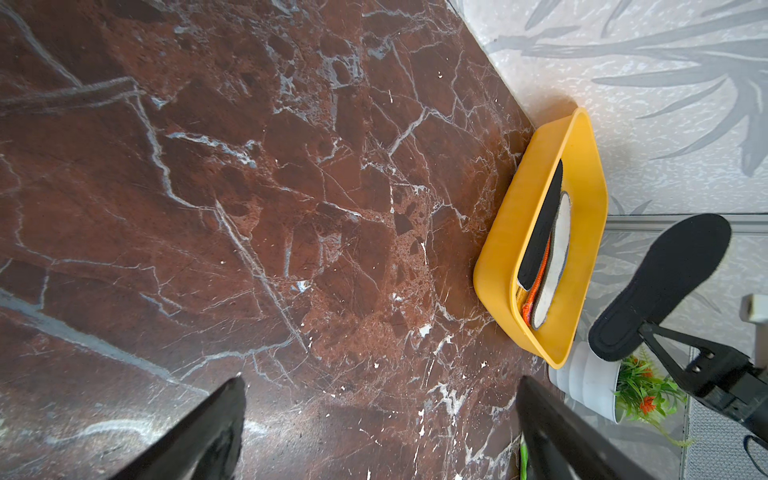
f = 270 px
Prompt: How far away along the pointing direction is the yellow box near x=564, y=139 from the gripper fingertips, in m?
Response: About 0.344 m.

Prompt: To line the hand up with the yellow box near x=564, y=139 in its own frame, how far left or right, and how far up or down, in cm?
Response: 26.2 cm to the right; 3.3 cm up.

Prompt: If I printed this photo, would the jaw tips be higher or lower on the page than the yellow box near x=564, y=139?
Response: Lower.

